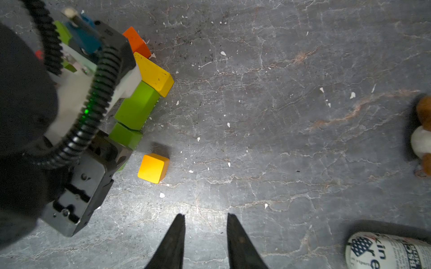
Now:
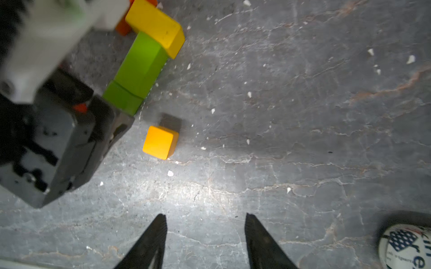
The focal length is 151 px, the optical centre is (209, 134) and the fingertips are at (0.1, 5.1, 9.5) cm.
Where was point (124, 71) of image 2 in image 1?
[123, 110]
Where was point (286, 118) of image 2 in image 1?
[259, 144]
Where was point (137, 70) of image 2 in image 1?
[134, 109]
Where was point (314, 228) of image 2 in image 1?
[290, 240]
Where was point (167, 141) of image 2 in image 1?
[159, 167]
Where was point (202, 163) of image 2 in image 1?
[190, 185]
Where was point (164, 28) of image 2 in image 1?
[156, 75]
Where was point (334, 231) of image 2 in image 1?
[308, 242]
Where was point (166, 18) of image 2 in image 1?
[158, 68]
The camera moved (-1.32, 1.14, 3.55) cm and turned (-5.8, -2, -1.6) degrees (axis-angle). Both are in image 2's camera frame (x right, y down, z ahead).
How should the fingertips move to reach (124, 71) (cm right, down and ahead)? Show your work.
In image 1: (123, 110)
Lens distortion: small, but non-square pixels can throw off triangulation
Depth by eye: about 17.0 cm
Right of the camera: about -9.5 cm
Down from the camera: about -6.7 cm
From the fingertips = (right, down, depth) - fingertips = (-9.5, -6.7, 17.0) - (0.1, 5.1, 9.5) = (-9.6, -11.8, 7.5) cm
Between the fingers? no
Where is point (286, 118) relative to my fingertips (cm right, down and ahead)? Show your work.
In image 1: (259, 144)
Lens distortion: small
Without the rotation = (259, 144) rotated by (5.8, 2, 1.6) degrees = (265, 130)
Shift in x = 265 - 286 = -21 px
Pixels from centre = 265 - 209 = 56 px
Depth = (focal length * move right - pixels from centre * move ahead) / shift = (151 * (-1.32) - 56 * 3.55) / (-21) = (-199.32 - 198.8) / (-21) = -398.12 / (-21) = 19.0 cm
Right of the camera = (x - centre x) * depth / focal length = (286 - 209) * 19.0 / 151 = 9.7 cm
Down from the camera = (y - centre y) * depth / focal length = (118 - 134) * 19.0 / 151 = -2.0 cm
From the fingertips = (right, down, depth) - fingertips = (9.7, -2.0, 19.0) - (0.1, 5.1, 9.5) = (9.6, -7.1, 9.5) cm
Between the fingers? no
